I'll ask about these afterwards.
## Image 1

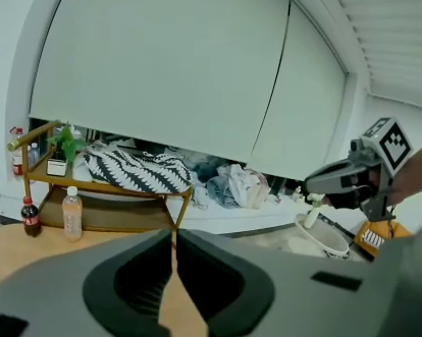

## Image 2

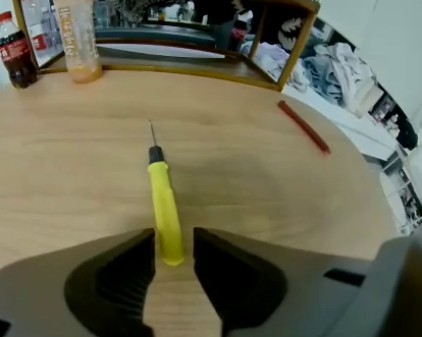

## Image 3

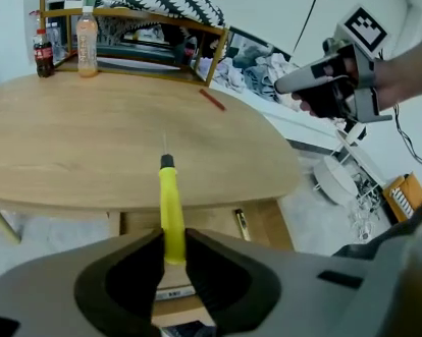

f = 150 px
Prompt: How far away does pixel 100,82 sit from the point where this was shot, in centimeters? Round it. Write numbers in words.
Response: thirty-five centimetres

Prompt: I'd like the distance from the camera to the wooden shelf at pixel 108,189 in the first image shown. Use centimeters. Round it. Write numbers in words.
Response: forty-six centimetres

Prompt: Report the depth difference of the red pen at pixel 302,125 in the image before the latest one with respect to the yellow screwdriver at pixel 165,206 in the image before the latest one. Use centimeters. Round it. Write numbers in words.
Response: seventeen centimetres

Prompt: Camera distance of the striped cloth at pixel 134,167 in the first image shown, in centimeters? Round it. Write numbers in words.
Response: fifty-two centimetres

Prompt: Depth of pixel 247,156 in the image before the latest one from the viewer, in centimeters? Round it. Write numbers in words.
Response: twenty centimetres

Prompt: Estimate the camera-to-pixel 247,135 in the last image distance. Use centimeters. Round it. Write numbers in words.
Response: forty-two centimetres

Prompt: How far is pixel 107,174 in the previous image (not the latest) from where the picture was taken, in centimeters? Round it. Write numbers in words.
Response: thirteen centimetres

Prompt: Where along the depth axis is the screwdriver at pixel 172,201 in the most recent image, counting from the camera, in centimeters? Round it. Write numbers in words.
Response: twelve centimetres

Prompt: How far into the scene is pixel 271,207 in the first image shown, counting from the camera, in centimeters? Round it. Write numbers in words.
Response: one hundred seventy-seven centimetres

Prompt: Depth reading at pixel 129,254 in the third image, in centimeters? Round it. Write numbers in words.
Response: six centimetres

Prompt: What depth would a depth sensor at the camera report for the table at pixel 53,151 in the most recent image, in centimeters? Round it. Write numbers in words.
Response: sixteen centimetres

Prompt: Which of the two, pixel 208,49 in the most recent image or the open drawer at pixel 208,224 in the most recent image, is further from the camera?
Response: pixel 208,49 in the most recent image

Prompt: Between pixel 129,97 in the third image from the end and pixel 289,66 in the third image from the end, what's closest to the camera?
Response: pixel 129,97 in the third image from the end

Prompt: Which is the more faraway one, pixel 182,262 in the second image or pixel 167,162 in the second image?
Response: pixel 167,162 in the second image

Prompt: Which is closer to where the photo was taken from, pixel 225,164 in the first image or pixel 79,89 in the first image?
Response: pixel 79,89 in the first image

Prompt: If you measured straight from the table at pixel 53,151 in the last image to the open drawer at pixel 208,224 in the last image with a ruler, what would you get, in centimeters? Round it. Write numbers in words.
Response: thirty-three centimetres

